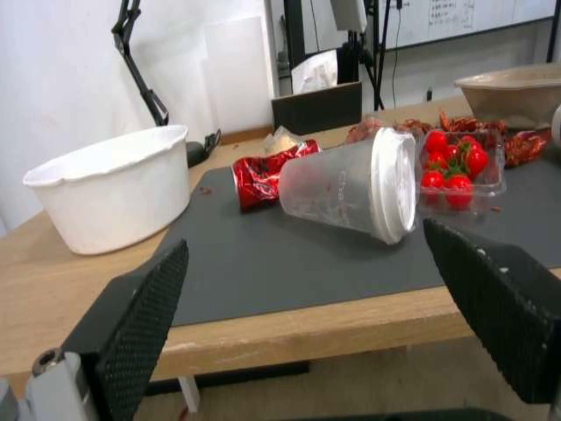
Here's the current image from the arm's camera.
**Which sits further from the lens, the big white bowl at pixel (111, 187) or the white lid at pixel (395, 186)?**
the big white bowl

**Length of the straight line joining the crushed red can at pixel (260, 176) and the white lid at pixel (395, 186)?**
19.7 cm

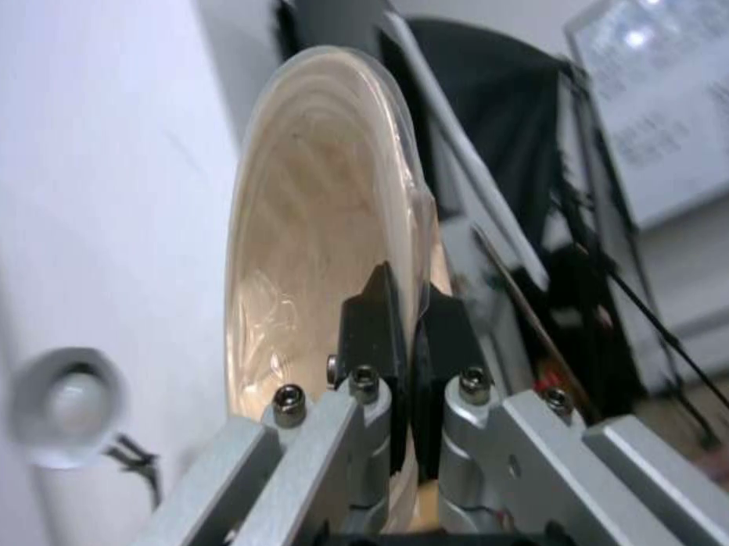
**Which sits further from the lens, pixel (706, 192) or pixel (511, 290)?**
pixel (511, 290)

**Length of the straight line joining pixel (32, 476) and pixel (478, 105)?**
142.6 cm

